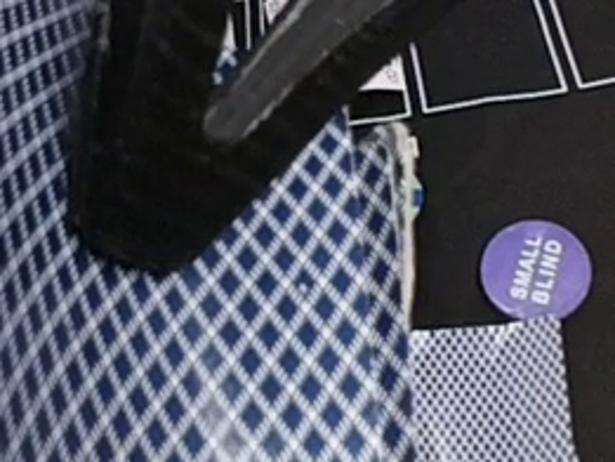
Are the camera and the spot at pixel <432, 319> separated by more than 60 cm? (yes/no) No.
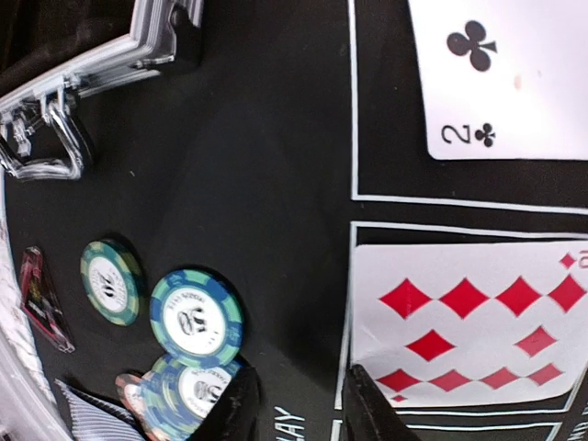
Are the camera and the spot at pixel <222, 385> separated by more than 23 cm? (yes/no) No.
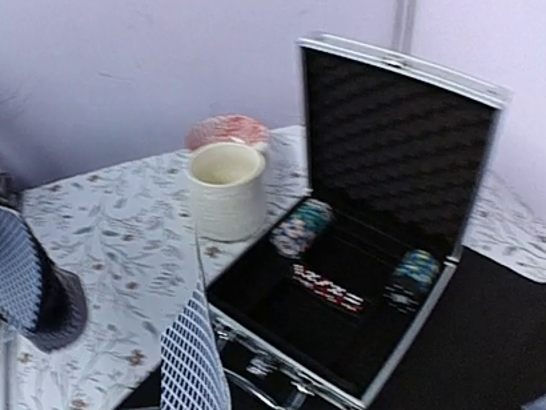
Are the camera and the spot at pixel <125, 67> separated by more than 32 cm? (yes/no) Yes.
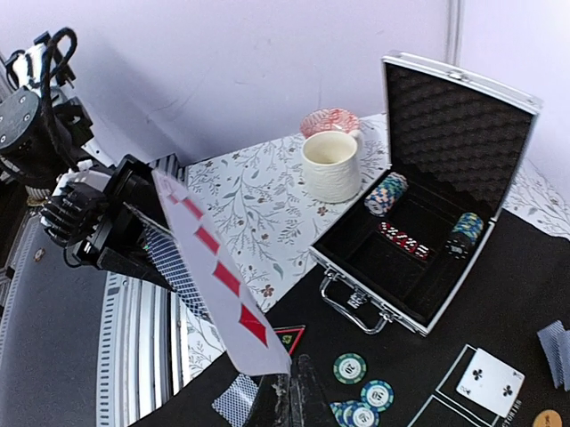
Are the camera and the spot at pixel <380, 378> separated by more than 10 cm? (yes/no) Yes.
